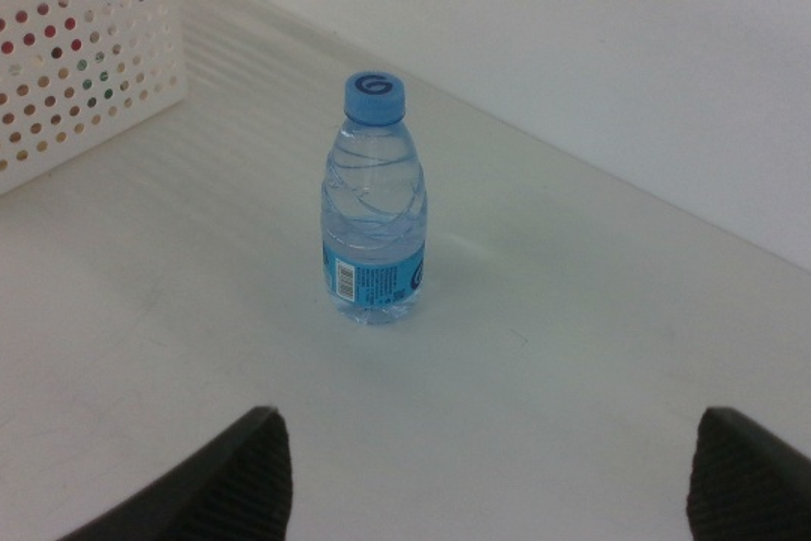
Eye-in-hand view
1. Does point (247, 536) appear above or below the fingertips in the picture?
below
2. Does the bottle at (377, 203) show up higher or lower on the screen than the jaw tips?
higher
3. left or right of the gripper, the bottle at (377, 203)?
left
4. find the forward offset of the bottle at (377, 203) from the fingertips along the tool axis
10.6 inches
